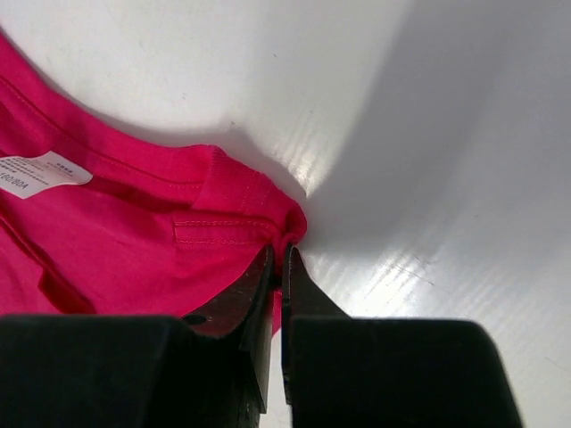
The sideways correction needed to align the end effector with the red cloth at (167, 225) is 5.2 centimeters left.
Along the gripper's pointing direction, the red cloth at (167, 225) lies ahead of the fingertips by 1.7 centimeters.
